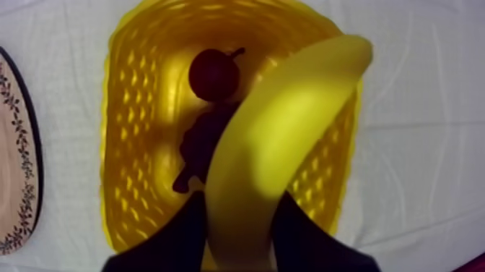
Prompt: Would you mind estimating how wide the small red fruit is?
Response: 0.046m

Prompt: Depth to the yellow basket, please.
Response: 0.175m

